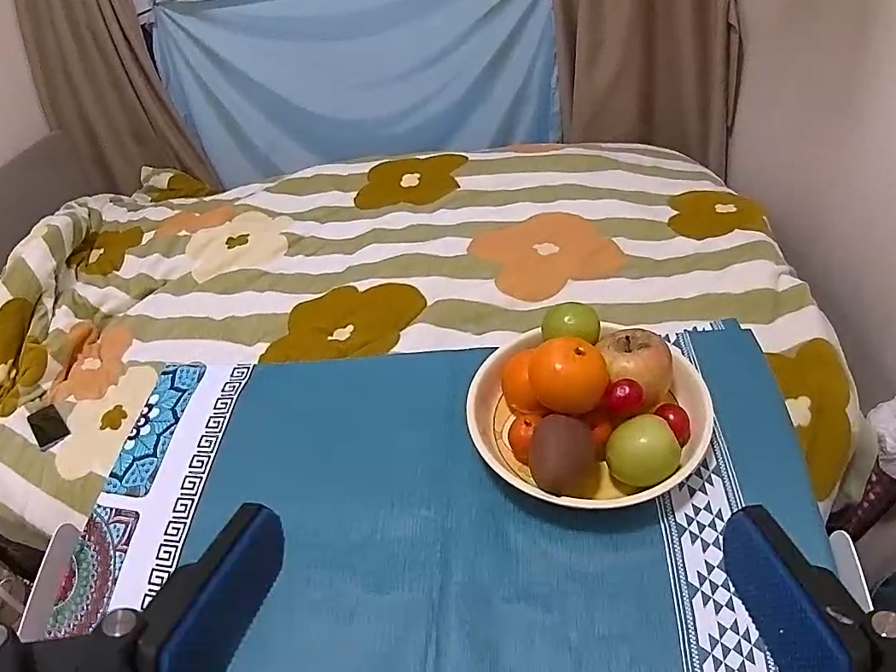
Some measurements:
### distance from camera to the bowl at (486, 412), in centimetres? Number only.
43

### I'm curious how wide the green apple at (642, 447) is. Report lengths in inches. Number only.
2

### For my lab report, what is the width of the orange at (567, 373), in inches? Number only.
2

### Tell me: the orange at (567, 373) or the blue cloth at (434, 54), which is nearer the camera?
orange

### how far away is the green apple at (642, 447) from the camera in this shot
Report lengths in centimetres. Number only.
36

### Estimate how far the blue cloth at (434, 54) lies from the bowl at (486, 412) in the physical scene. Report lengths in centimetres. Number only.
138

